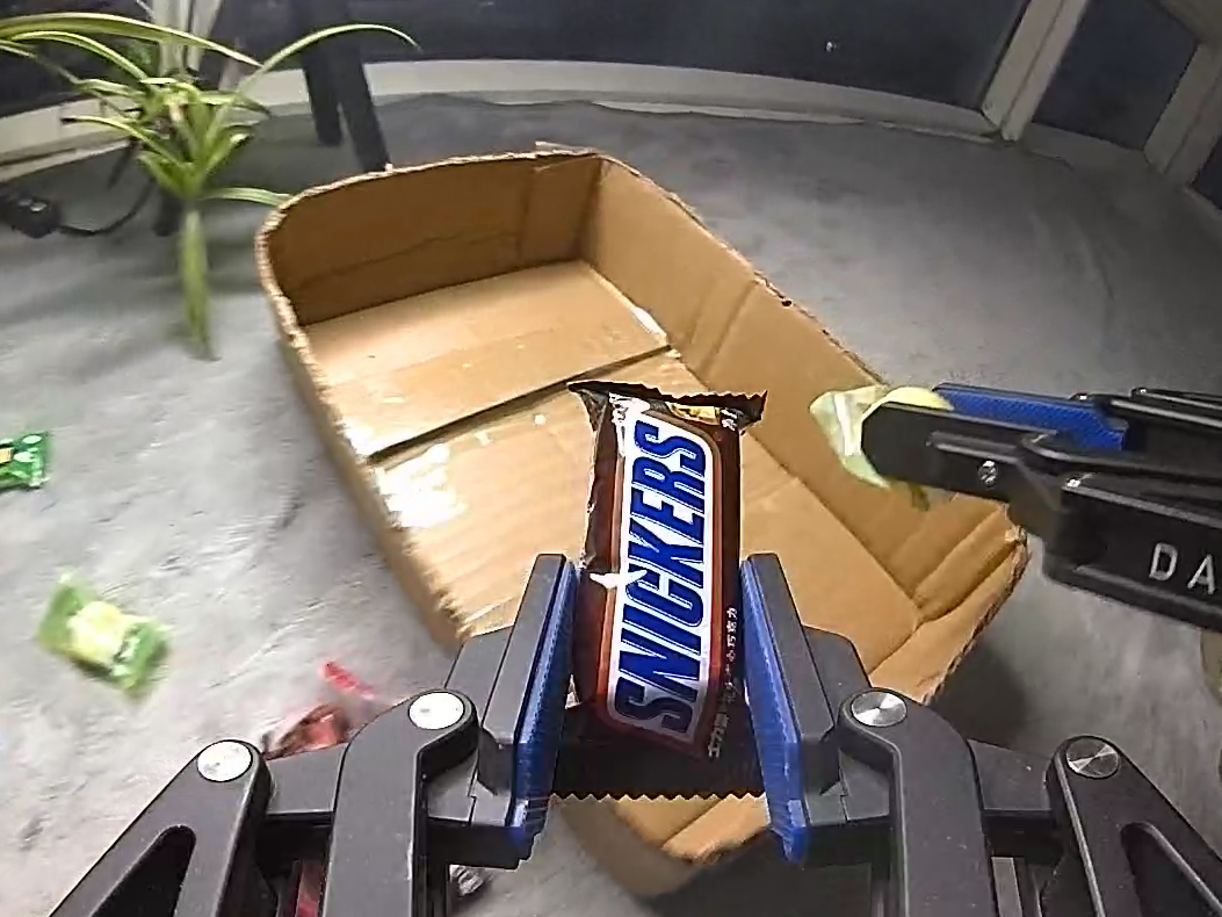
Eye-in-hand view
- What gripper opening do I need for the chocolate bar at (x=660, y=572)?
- 2.5 centimetres
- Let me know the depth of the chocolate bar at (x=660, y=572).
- 11.2 centimetres
